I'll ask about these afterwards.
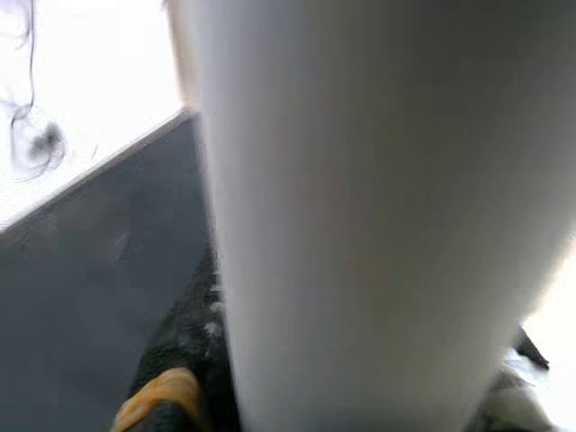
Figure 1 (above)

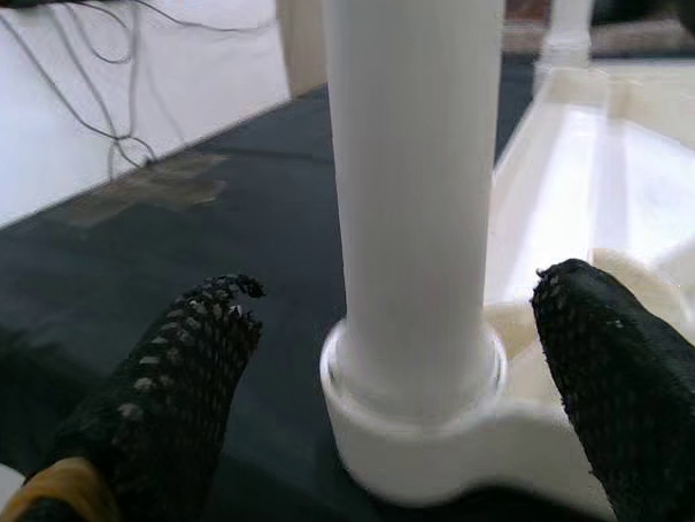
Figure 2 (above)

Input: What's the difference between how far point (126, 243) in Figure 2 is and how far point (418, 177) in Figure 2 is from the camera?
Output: Around 23 centimeters, I think.
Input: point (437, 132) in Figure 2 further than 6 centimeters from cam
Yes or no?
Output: yes
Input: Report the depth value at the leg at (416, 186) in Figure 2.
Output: The depth is 11 centimeters.
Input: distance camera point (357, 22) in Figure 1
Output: Roughly 4 centimeters.
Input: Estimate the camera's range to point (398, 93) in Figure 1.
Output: Somewhere near 4 centimeters.
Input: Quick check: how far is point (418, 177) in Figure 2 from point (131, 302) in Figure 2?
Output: 22 centimeters or so.
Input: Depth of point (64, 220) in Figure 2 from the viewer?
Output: 37 centimeters.
